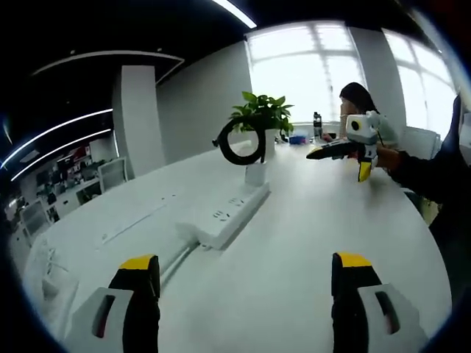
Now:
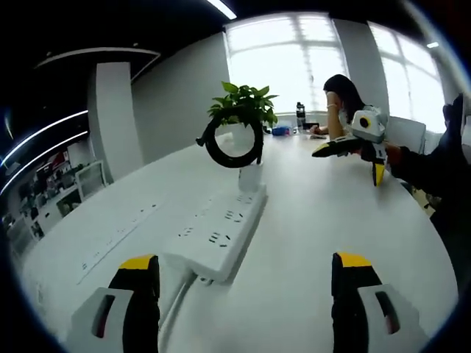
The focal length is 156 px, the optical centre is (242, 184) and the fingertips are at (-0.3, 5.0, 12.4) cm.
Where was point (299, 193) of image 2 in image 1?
[300, 192]
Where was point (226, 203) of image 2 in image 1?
[231, 193]
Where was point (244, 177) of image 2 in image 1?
[250, 174]
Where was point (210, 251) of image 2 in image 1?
[212, 222]
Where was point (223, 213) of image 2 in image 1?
[227, 199]
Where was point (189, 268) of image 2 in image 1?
[194, 235]
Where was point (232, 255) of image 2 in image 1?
[229, 228]
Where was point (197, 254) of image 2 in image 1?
[202, 223]
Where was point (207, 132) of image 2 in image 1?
[222, 134]
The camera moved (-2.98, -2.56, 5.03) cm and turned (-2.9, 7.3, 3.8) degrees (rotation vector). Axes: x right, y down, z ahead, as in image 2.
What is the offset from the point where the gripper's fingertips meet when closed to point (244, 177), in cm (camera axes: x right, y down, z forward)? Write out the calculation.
Match in image 1: (250, 174)
Lens distortion: small
With the camera's turn undone = (250, 174) rotated by (2.9, -7.3, -3.8) degrees = (229, 166)
Parallax in x = 229 - 244 = -15 px
Pixels from centre = 229 - 242 = -13 px
Depth = (focal length × move right - pixels from centre × move ahead) / parallax = (156 × (-2.98) - (-13) × 5.03) / (-15) = (-464.88 - (-65.39)) / (-15) = -399.49 / (-15) = 26.6 cm
Right of the camera = (x - centre x) × depth / focal length = (244 - 242) × 26.6 / 156 = 0.3 cm
Down from the camera = (y - centre y) × depth / focal length = (177 - 184) × 26.6 / 156 = -1.2 cm
From the fingertips = (right, down, depth) - fingertips = (0.3, -1.2, 26.6) - (-0.3, 5.0, 12.4) = (0.6, -6.2, 14.2) cm
Between the fingers? no
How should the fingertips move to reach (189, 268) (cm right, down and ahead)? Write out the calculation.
Match in image 1: (194, 235)
Lens distortion: too large to triangulate
Depth by eye ≈ 14.9 cm
Right of the camera ≈ -5.8 cm
Down from the camera ≈ 9.2 cm
From the fingertips = (right, down, depth) - fingertips = (-5.8, 9.2, 14.9) - (-0.3, 5.0, 12.4) = (-5.5, 4.2, 2.5) cm
Between the fingers? no
